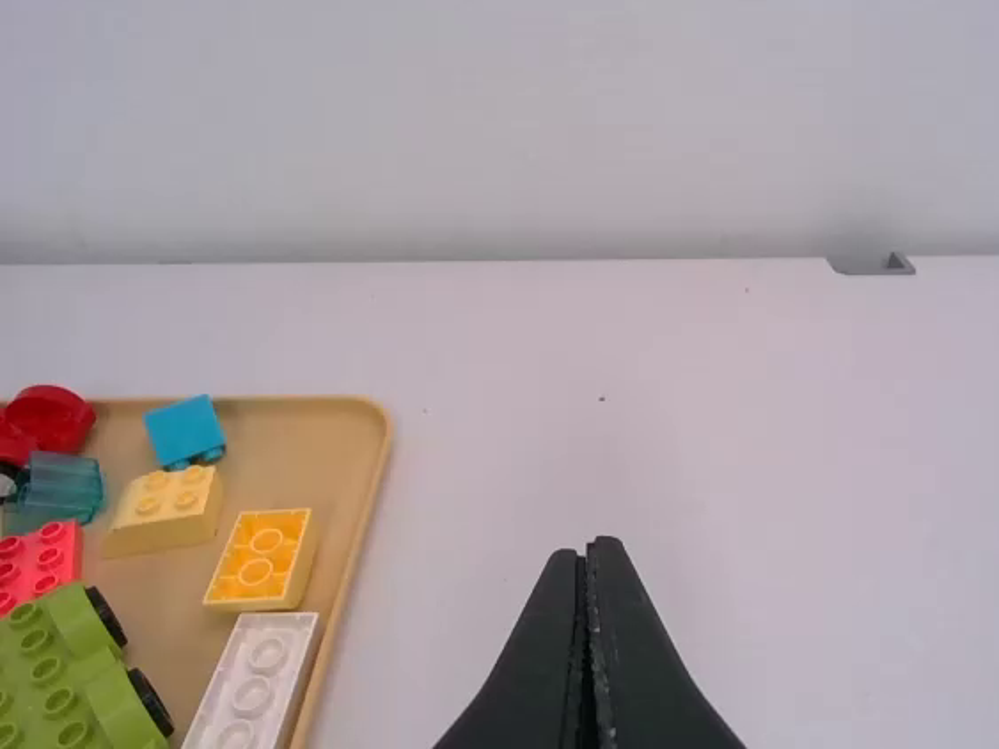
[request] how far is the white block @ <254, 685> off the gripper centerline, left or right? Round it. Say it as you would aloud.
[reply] left by twelve centimetres
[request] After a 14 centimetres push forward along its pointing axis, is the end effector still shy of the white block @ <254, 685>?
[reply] no
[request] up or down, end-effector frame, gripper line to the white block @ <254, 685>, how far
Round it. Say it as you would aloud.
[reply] down by sixteen centimetres
